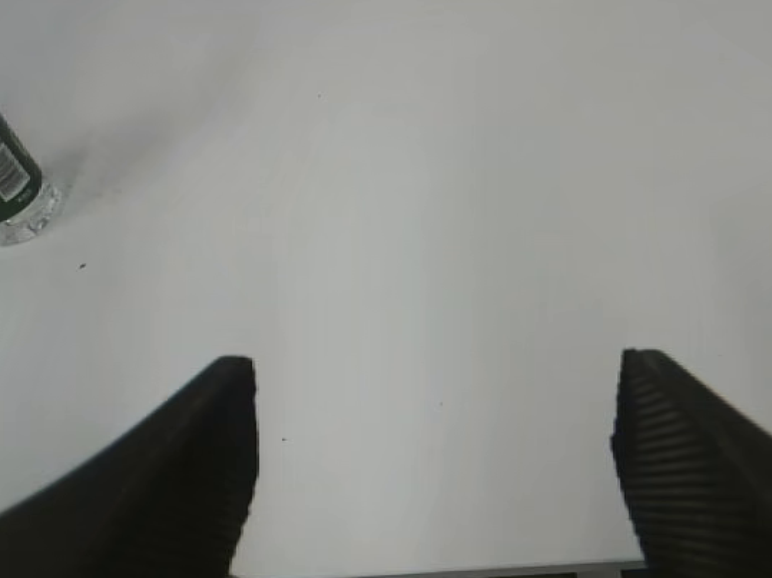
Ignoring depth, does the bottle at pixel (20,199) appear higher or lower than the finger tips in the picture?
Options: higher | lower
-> higher
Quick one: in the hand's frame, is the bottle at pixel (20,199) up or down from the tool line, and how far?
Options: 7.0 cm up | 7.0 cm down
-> 7.0 cm down
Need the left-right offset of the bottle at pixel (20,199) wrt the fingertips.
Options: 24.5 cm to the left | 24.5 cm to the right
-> 24.5 cm to the left
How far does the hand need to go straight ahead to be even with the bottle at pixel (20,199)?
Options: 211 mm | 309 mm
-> 309 mm
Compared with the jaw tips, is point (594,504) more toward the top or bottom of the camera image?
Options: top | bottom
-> bottom
